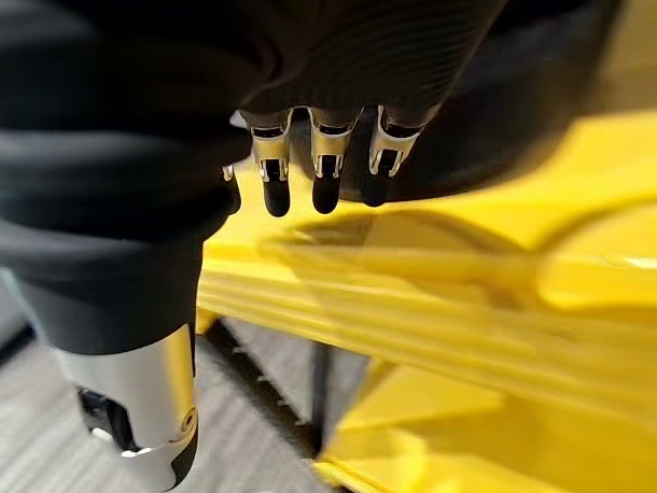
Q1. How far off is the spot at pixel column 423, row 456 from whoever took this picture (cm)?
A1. around 43.6 centimetres

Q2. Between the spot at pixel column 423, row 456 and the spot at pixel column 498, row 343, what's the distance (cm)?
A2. around 38.5 centimetres

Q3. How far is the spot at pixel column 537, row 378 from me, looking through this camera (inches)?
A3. around 5.2 inches

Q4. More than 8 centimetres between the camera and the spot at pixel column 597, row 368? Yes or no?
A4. yes

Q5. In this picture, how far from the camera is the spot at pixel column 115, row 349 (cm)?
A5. around 6.5 centimetres

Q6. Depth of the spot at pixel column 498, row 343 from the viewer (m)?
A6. around 0.137 metres

